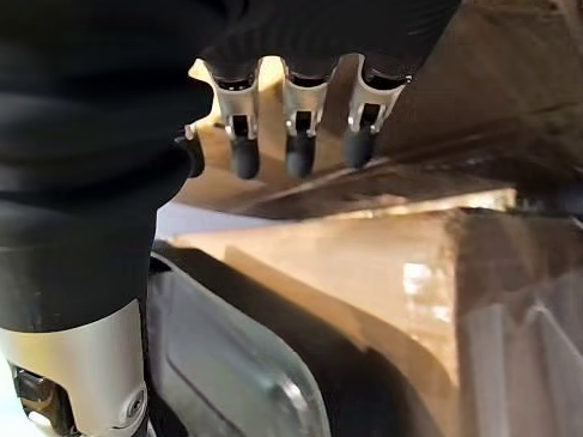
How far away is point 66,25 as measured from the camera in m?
0.040

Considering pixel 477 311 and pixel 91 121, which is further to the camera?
pixel 477 311

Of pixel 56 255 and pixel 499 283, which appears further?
pixel 499 283

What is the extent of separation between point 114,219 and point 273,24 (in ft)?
0.150

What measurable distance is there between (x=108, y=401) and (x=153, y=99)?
0.064 metres

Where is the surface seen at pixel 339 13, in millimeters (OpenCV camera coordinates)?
(9, -37, 70)

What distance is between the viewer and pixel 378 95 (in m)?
0.121

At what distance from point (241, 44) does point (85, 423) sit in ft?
0.284

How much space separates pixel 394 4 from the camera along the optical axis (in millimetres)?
69

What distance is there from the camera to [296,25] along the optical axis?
0.073m

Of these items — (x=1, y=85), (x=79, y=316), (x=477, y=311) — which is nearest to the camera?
(x=1, y=85)

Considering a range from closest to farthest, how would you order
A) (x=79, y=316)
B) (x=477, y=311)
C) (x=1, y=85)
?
(x=1, y=85)
(x=79, y=316)
(x=477, y=311)

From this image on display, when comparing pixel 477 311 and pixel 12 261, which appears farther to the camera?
pixel 477 311

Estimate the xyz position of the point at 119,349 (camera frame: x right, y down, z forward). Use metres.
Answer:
(-0.034, 0.026, 0.073)

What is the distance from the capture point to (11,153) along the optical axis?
0.044 m

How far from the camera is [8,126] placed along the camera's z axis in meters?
0.042

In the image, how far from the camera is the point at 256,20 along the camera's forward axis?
68 mm

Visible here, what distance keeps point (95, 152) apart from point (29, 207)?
1.1 cm

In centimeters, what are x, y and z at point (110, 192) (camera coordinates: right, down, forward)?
(-2.6, -0.4, 5.5)

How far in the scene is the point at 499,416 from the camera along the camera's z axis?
0.405 ft

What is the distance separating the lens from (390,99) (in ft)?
0.404
